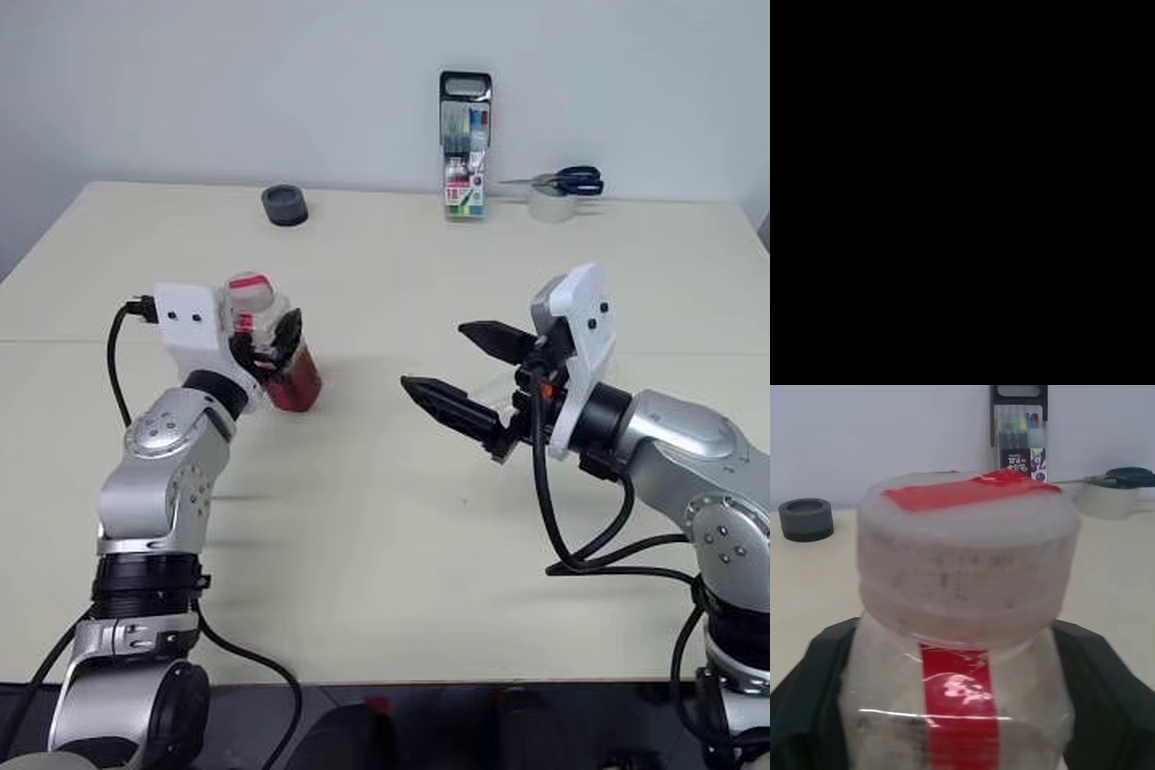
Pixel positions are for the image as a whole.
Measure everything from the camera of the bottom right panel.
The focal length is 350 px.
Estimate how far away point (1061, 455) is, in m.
0.584
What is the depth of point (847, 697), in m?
0.066
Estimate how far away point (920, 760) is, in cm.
6.4
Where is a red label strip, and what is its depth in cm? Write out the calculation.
Position in the image: (960, 719)
Endpoints: (928, 727), (996, 721)
Size in pixels = sqrt((996 - 928)^2 + (727 - 721)^2) = 68 px
Real size: about 1.2 cm
Distance from the camera = focal length * real size / size in pixels = 350 * 1.2 / 68 = 6.2 cm
